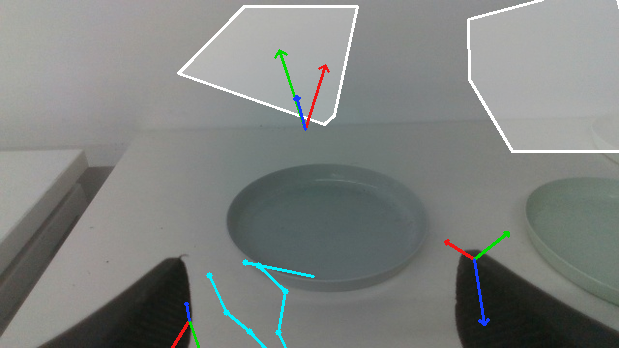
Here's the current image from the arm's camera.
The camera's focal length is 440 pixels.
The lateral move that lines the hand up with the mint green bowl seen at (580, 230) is twenty-five centimetres to the right.
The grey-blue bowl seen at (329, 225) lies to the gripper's right.
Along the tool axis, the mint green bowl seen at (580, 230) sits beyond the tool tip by twenty-six centimetres.
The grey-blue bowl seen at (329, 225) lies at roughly forty-two centimetres from the camera.
